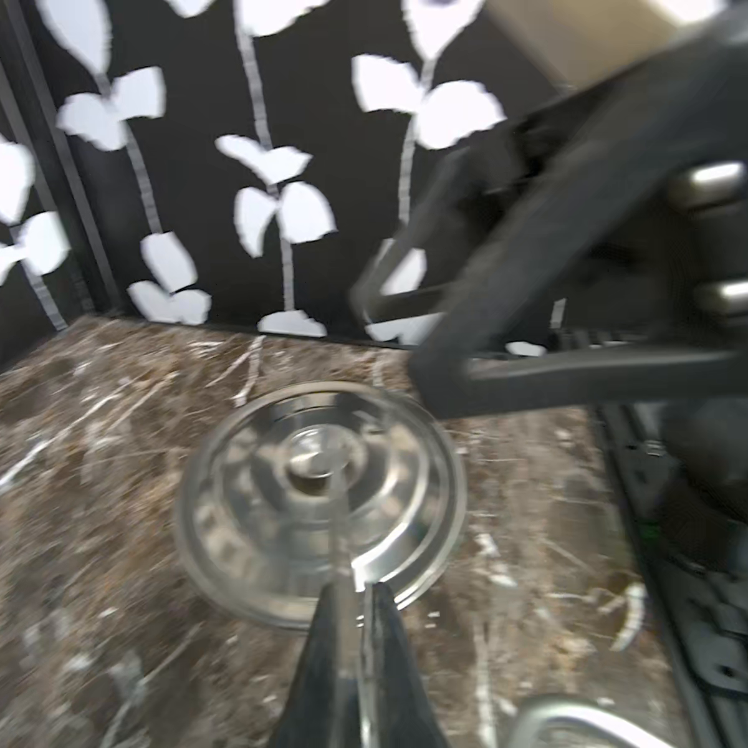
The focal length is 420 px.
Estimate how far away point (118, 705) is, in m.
0.258
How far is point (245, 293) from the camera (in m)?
0.667
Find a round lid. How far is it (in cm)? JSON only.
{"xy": [254, 507], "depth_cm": 35.7}
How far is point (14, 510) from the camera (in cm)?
37.0
